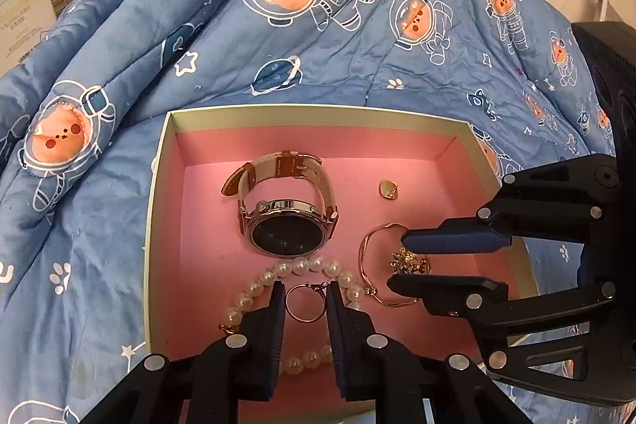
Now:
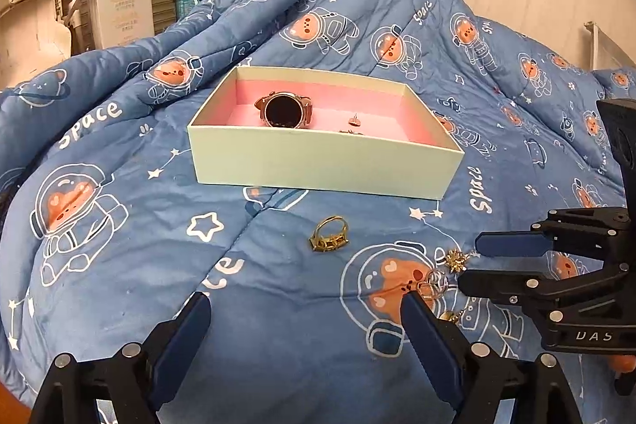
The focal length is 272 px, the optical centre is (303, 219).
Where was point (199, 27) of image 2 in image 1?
[103, 9]
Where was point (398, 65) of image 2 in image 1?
[424, 44]
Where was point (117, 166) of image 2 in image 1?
[64, 395]
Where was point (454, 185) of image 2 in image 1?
hidden
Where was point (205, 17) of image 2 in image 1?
out of view
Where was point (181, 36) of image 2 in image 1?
[70, 40]
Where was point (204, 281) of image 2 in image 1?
out of view
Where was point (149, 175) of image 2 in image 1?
hidden
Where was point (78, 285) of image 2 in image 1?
out of view
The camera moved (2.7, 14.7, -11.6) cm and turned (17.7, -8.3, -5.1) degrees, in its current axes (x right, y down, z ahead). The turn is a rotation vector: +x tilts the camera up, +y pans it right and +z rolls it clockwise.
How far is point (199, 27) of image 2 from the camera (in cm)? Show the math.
Match in image 1: (103, 9)
Lens distortion: too large to triangulate
Depth by eye: about 31.2 cm
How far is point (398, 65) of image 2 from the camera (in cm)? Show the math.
Match in image 1: (424, 44)
Lens distortion: too large to triangulate
Depth by eye: about 37.0 cm
